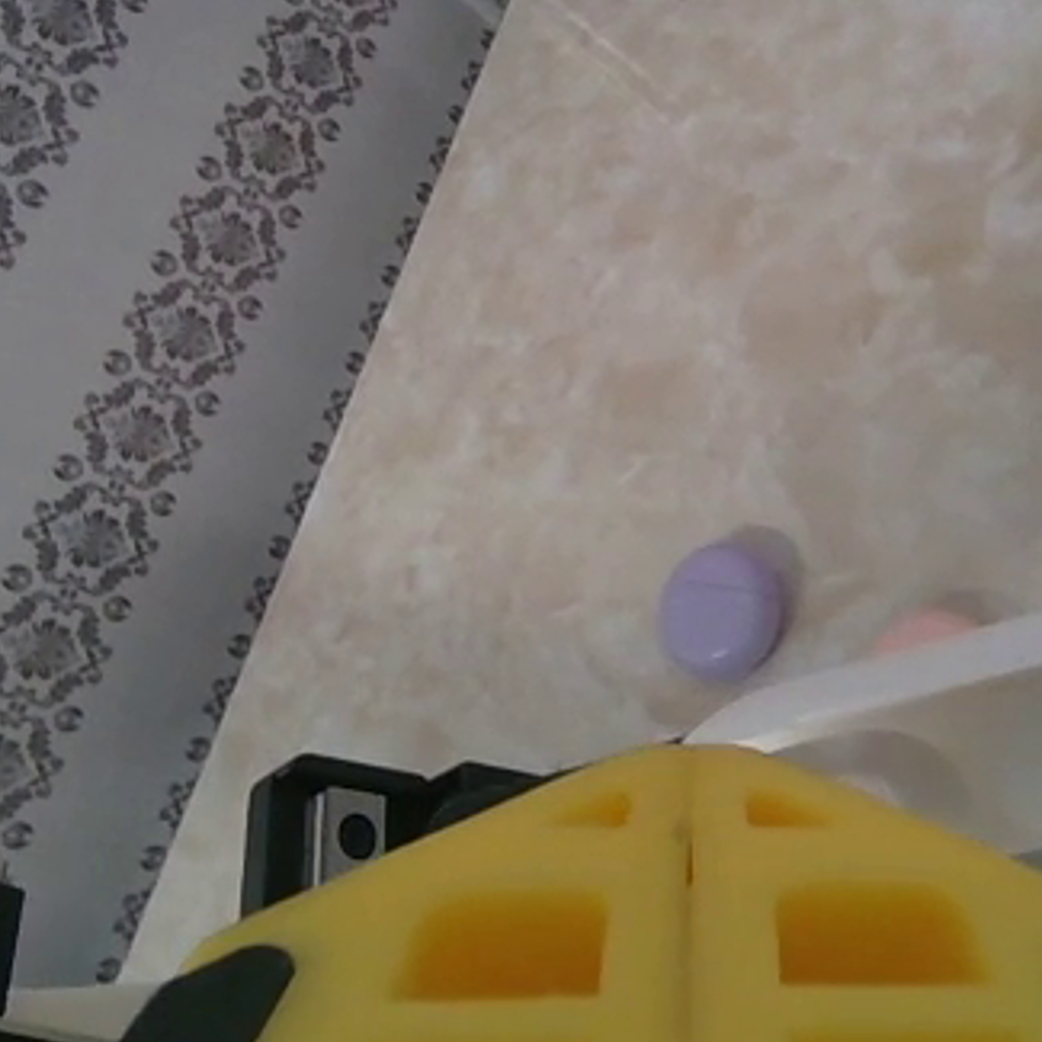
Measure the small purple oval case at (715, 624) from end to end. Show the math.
Actual size ≈ 4.7 cm
Edge pixels: (692, 672), (751, 555)
Apparent size = √((751 − 692)² + (672 − 555)²) = 131 px
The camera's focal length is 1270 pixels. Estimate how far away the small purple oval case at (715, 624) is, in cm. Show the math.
Depth = focal length × actual size ÷ apparent size = 1270 × 4.7 ÷ 131 = 45.6 cm
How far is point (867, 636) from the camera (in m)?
0.43
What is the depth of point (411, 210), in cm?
80.9
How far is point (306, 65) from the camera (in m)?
0.75
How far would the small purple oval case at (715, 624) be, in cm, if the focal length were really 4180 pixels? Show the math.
Depth = focal length × actual size ÷ apparent size = 4180 × 4.7 ÷ 131 = 150.0 cm
